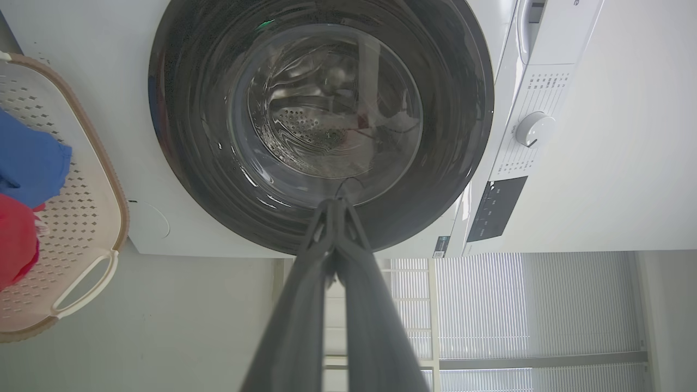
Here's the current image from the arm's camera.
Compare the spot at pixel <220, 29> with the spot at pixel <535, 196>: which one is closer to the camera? the spot at pixel <220, 29>
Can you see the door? yes
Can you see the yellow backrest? no
